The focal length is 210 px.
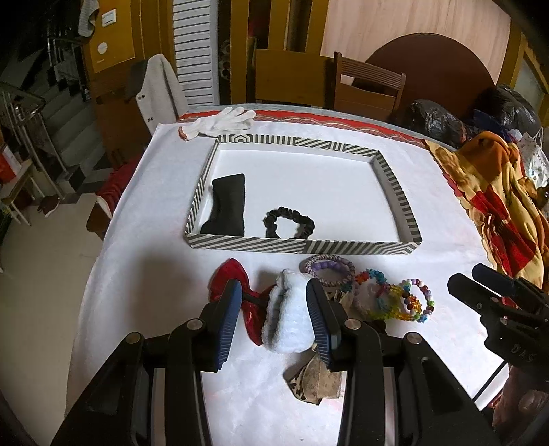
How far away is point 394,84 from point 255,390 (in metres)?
1.19

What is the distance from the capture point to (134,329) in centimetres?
19.5

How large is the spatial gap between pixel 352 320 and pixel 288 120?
1.699 ft

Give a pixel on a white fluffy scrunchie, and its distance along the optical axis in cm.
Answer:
(288, 318), 17.8 cm

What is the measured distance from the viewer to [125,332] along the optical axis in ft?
0.62

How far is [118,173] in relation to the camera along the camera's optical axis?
81.3cm

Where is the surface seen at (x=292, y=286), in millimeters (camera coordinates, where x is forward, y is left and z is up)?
(189, -16, -52)

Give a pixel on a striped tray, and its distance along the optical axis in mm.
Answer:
(298, 246), 255 mm

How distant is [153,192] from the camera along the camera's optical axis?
1.048 ft

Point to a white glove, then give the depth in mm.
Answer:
[219,122], 444 mm

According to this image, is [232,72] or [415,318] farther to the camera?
[232,72]

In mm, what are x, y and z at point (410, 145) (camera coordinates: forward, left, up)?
(508, -413, 260)

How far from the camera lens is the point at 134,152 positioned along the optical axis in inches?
33.70

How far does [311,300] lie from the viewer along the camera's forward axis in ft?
0.34

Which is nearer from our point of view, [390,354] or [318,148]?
[390,354]

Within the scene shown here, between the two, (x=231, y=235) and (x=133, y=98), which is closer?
(x=231, y=235)

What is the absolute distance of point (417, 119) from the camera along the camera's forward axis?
684 millimetres

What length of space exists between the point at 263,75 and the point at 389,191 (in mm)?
823

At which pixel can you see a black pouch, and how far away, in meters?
(226, 209), 0.261 meters

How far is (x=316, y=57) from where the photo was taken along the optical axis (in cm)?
69.8

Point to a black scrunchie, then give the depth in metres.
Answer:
(288, 223), 0.298 metres

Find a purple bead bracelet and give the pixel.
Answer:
[329, 269]

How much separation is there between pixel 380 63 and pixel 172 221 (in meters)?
1.24
